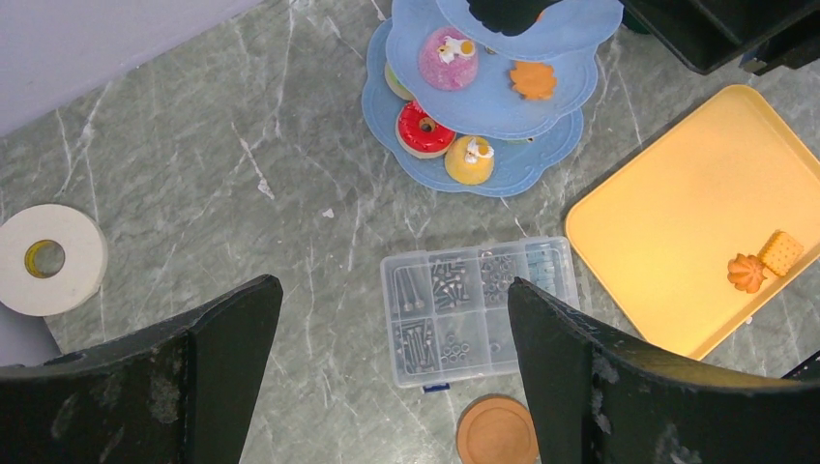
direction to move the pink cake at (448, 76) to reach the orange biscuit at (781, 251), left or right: right
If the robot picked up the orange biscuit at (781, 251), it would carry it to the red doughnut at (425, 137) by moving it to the left in the frame.
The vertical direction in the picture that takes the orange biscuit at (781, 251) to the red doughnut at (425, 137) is up.
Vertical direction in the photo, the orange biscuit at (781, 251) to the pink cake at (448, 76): up.
